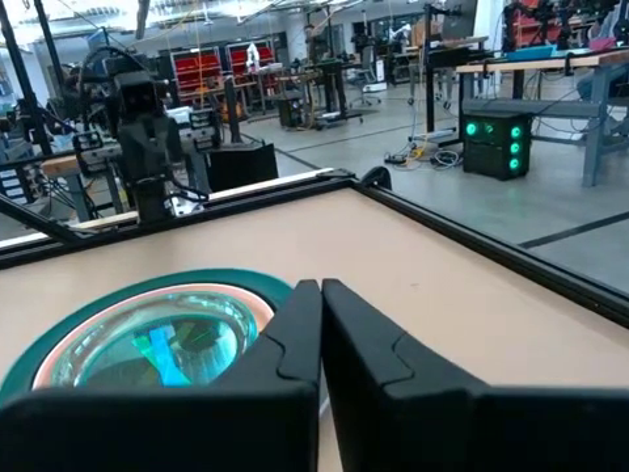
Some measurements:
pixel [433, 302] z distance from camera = 43.7 cm.
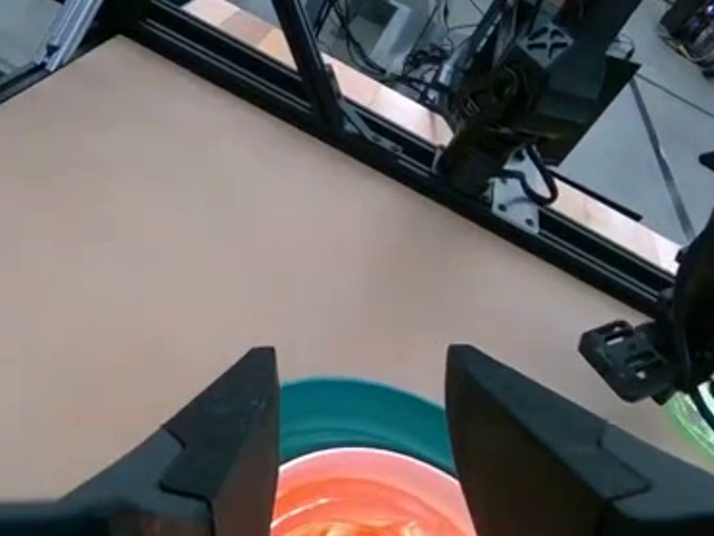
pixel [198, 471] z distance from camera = 6.2 cm.
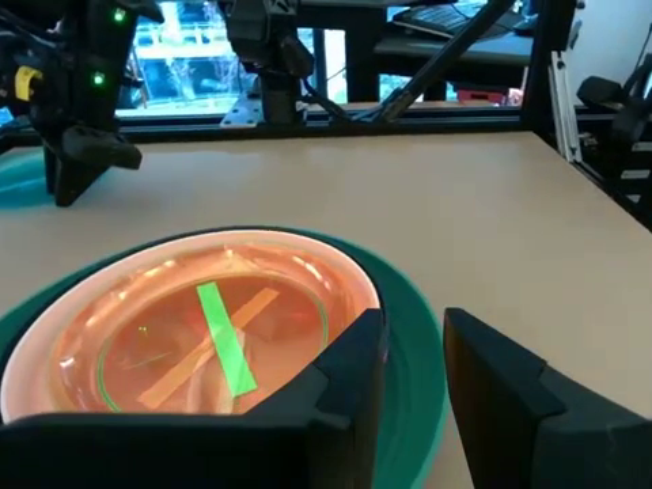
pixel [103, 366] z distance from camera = 23.5 cm.
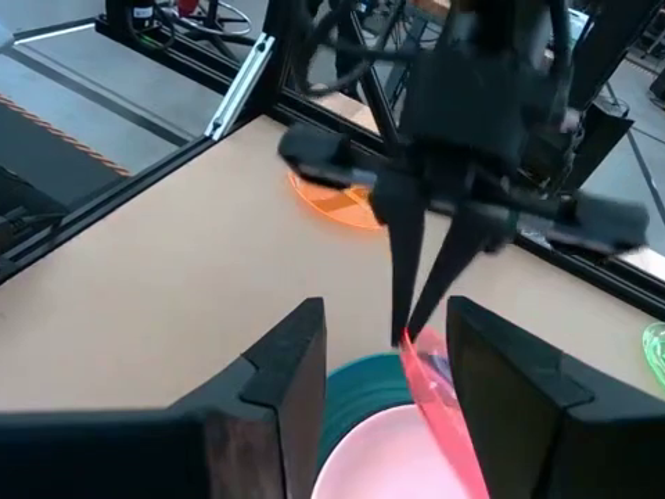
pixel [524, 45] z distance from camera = 19.3 cm.
